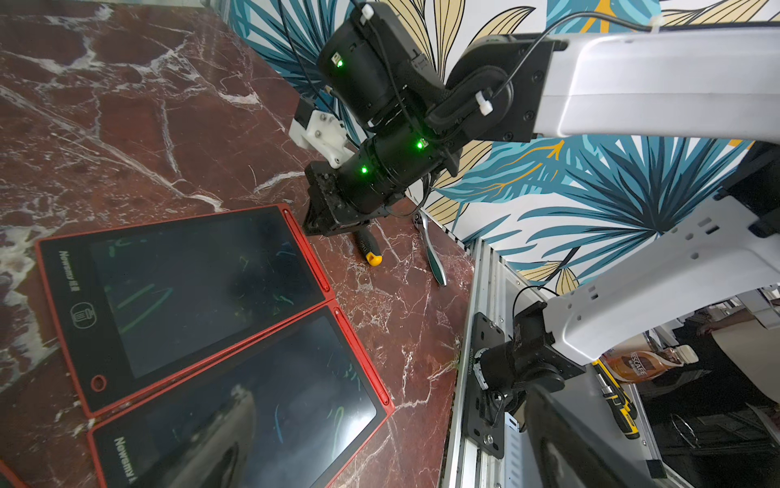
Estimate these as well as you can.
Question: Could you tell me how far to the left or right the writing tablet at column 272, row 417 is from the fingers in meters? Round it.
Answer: 0.11 m to the left

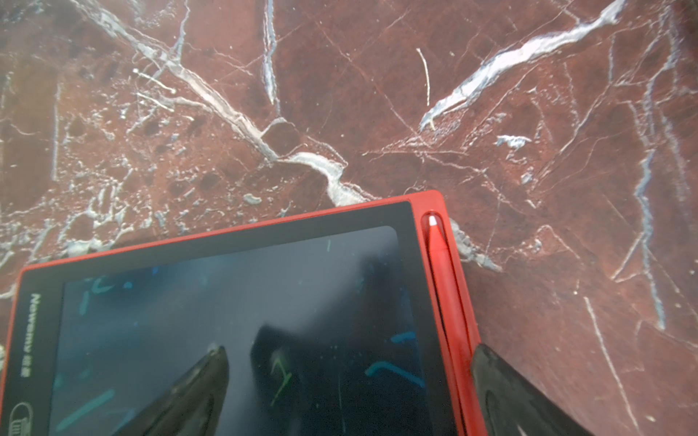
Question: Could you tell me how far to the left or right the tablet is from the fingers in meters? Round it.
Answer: 0.03 m to the left

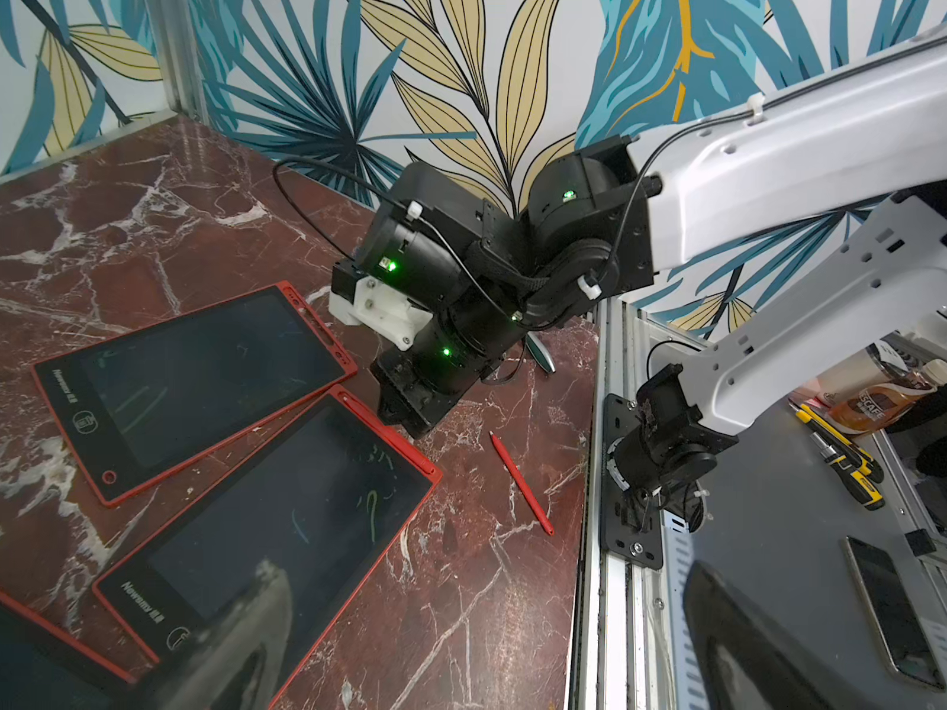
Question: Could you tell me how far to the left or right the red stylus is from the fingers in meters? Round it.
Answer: 0.04 m to the right

